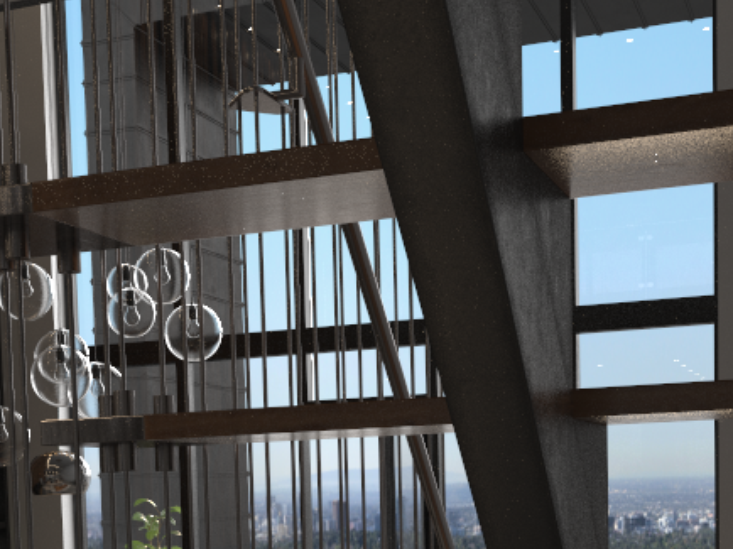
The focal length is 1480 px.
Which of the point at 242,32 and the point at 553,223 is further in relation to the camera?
the point at 242,32

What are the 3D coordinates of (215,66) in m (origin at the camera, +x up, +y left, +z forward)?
(1.33, 1.01, 10.25)

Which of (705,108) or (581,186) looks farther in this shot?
(581,186)

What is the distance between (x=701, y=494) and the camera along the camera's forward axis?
896 cm

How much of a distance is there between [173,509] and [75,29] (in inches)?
131

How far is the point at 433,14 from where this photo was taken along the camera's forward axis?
113 centimetres

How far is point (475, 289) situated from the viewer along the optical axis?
1.28 m

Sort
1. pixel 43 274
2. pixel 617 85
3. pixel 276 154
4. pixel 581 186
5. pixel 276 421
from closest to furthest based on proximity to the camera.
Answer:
1. pixel 276 154
2. pixel 581 186
3. pixel 276 421
4. pixel 43 274
5. pixel 617 85

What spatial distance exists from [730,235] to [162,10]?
3.97 m

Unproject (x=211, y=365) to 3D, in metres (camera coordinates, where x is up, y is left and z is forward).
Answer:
(-0.59, 1.03, 9.99)

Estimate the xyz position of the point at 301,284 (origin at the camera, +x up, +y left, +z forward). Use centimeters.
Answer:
(-7, 42, 976)

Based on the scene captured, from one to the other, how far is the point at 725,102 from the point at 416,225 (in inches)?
11.0

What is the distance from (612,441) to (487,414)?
7.95 metres

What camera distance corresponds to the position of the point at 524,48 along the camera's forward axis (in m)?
9.63

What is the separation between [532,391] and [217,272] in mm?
8781

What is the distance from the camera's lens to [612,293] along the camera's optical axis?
928 centimetres

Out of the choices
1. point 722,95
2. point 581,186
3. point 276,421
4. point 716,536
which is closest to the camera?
point 722,95

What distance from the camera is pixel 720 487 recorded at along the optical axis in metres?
8.68

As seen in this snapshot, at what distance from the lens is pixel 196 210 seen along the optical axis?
1.55 metres

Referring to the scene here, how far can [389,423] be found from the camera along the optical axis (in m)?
1.62

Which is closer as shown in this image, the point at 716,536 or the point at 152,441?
the point at 152,441

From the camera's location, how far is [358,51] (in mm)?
1157

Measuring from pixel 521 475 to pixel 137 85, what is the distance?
9258mm
